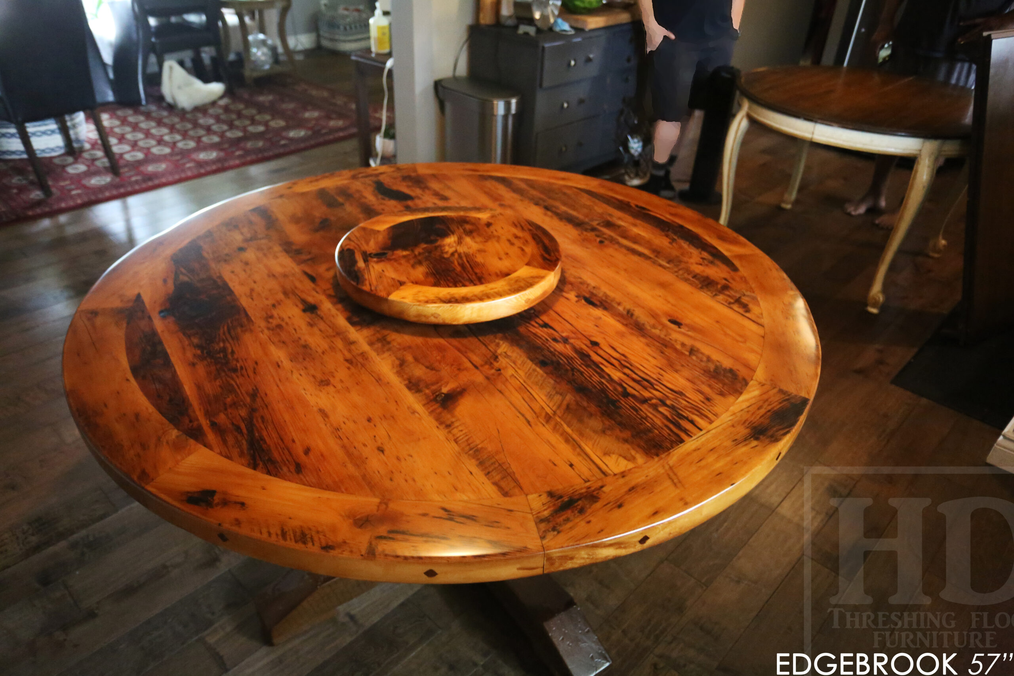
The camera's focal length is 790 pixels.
Please determine whether the stainless steel trash can is closer to the camera than the wooden lazy susan. Reply YES or NO.
NO

I'm trying to figure out if the spot at pixel <59, 63> or the spot at pixel <729, 343> is closer to the camera. Which?
Of the spot at pixel <59, 63> and the spot at pixel <729, 343>, the shallower in depth is the spot at pixel <729, 343>.

Are the camera and the spot at pixel <775, 566> separated by more than 300 cm? Reply YES or NO.
NO

Please tell me the depth of the spot at pixel <898, 509> as seen from the camera. Roughly is fine.
The camera is separated from the spot at pixel <898, 509> by 253 cm.

